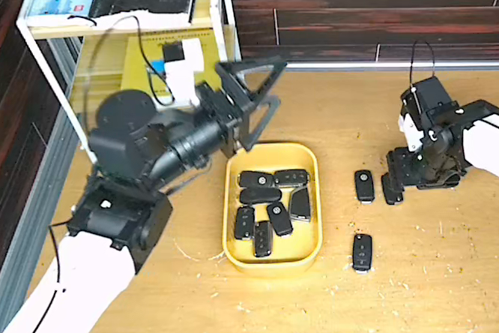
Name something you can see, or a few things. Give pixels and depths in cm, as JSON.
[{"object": "silver-edged car key", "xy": [262, 235], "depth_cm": 95.4}, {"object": "black VW car key", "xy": [281, 225], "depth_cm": 97.5}]
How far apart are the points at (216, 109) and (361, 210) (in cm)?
49.2
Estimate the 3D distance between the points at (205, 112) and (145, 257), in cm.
16.6
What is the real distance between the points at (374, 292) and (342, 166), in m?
0.260
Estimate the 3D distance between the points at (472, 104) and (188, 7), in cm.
44.0
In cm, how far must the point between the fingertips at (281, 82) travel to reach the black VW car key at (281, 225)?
38.3
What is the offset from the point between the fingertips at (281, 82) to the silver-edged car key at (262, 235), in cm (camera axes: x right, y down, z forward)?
-4.9, 24.5, 28.5
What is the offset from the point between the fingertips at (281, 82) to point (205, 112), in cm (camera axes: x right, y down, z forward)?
-8.1, 3.8, -5.6
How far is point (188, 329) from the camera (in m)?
0.879
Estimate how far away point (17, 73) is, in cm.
103.0
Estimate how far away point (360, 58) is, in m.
1.259
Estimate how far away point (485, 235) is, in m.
0.977
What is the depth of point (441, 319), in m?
0.883
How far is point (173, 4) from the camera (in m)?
0.828
